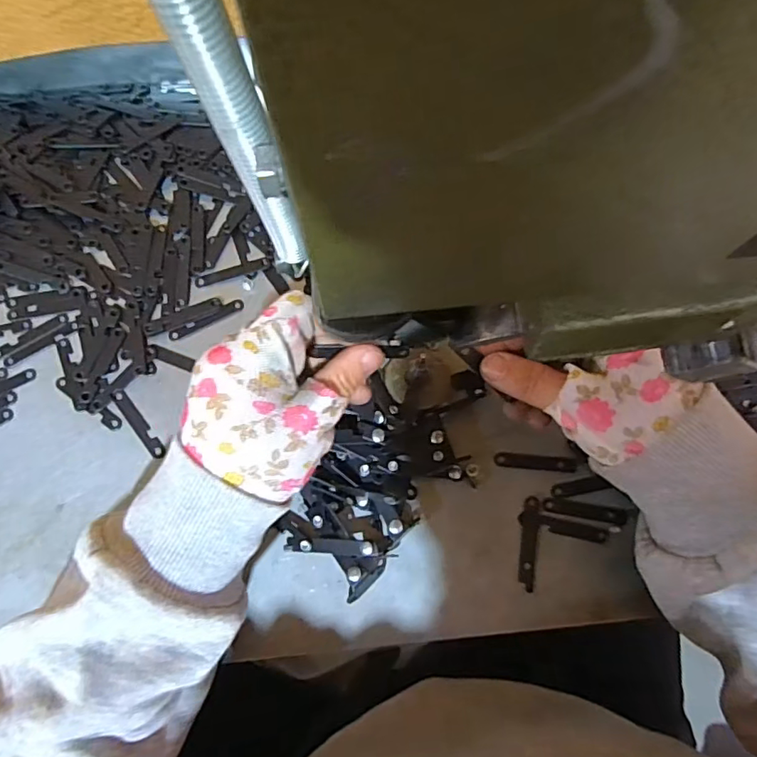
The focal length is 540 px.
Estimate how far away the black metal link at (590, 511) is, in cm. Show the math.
Endpoints: (542, 502), (628, 519)
Real span ≈ 5.3 cm
Span in the image = √((628 - 542)² + (519 - 502)²) = 88 px
Depth = focal length × real span / span in the image = 540 × 5.3 / 88 = 32.5 cm
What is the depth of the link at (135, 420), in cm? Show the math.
Endpoints: (115, 392), (162, 456)
Real span ≈ 5.0 cm
Span in the image = √((162 - 115)² + (456 - 392)²) = 79 px
Depth = focal length × real span / span in the image = 540 × 5.0 / 79 = 34.2 cm
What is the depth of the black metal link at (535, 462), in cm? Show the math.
Endpoints: (493, 458), (577, 466)
Real span ≈ 5.2 cm
Span in the image = √((577 - 493)² + (466 - 458)²) = 84 px
Depth = focal length × real span / span in the image = 540 × 5.2 / 84 = 33.4 cm
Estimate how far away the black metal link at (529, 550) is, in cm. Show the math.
Endpoints: (530, 496), (529, 593)
Real span ≈ 5.8 cm
Span in the image = √((530 - 529)² + (593 - 496)²) = 97 px
Depth = focal length × real span / span in the image = 540 × 5.8 / 97 = 32.3 cm
